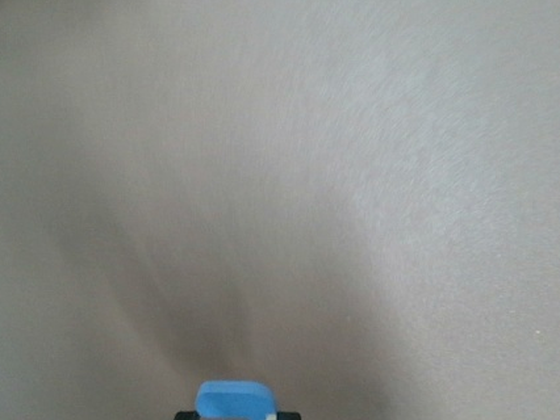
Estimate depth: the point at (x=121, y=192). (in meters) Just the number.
0.194
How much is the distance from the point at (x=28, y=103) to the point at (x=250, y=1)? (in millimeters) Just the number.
93
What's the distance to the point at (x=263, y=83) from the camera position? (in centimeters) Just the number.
19.1
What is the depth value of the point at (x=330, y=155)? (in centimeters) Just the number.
18.8
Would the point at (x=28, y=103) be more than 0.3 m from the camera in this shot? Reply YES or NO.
NO.
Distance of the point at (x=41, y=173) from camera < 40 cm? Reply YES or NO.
YES.
